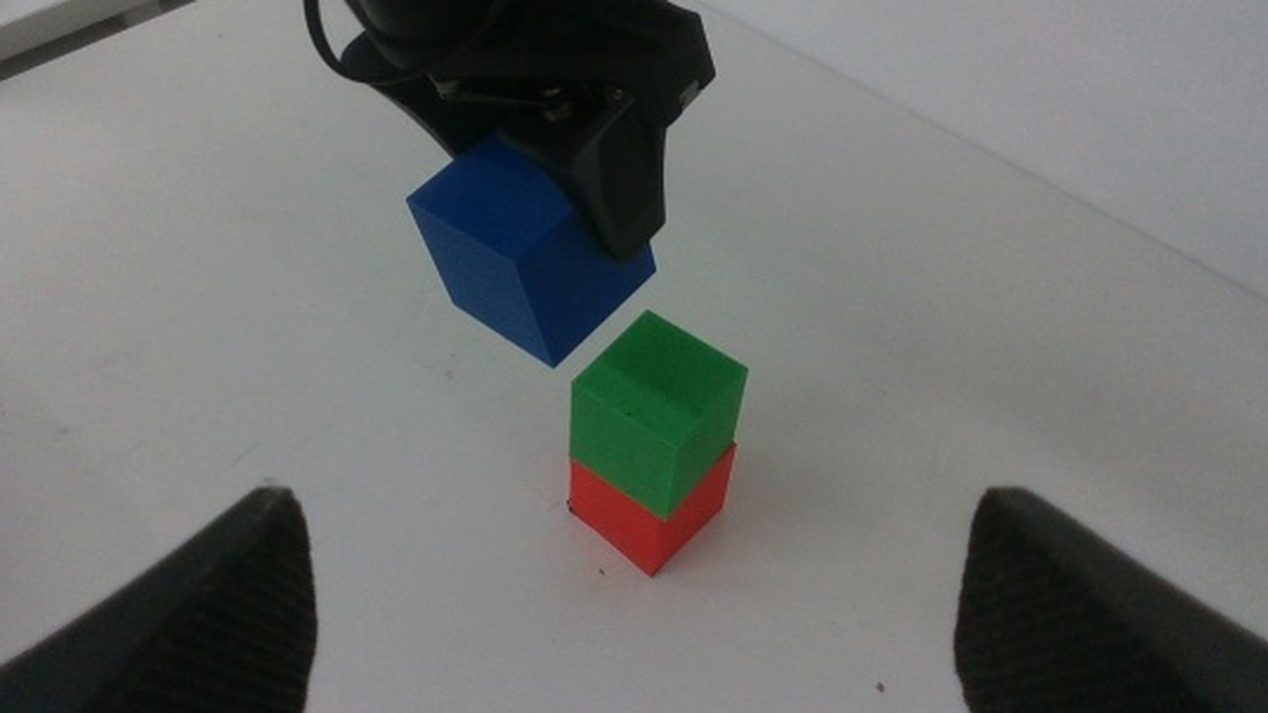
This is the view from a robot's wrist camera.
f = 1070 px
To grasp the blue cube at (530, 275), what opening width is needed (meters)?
0.07

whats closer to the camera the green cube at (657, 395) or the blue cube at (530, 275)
blue cube

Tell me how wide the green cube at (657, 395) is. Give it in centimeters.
7

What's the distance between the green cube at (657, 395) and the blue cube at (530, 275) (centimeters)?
13

